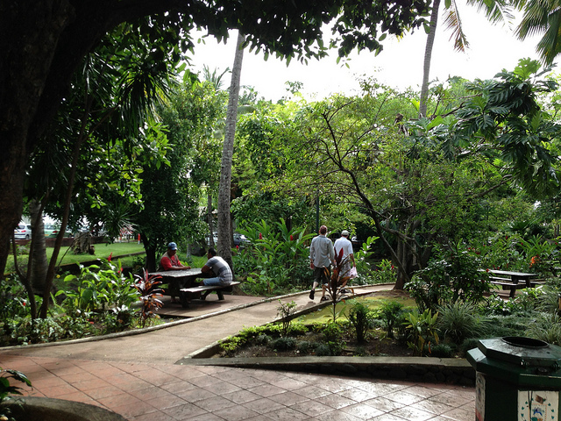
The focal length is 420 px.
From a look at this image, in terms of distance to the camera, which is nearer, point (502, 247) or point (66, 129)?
point (66, 129)

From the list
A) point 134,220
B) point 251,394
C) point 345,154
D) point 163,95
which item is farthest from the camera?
point 134,220

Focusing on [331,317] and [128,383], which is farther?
[331,317]

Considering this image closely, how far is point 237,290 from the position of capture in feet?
41.7

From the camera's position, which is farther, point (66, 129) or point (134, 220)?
point (134, 220)

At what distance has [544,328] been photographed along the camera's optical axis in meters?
6.33

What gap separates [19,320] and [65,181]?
248 centimetres

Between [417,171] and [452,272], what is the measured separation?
10.8 feet

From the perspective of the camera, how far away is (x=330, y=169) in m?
9.48

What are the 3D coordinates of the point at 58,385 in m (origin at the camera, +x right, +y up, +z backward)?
(-2.41, -1.90, -4.61)

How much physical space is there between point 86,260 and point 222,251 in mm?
10463

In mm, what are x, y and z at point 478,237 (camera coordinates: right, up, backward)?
(4734, -640, -10172)

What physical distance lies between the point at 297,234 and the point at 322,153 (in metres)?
7.01

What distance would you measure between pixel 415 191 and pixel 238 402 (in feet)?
22.9

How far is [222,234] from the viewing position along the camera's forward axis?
13.3 meters

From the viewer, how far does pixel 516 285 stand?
35.4ft

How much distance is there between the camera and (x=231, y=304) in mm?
10109

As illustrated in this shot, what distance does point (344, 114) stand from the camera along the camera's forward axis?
8.64 m

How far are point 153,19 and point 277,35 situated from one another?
1.77 metres

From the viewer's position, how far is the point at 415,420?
3951 mm

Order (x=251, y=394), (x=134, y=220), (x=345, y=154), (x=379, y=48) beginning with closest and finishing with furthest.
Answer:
1. (x=251, y=394)
2. (x=379, y=48)
3. (x=345, y=154)
4. (x=134, y=220)

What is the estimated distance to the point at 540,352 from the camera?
247cm

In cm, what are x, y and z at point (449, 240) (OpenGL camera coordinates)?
(399, -71, -1003)
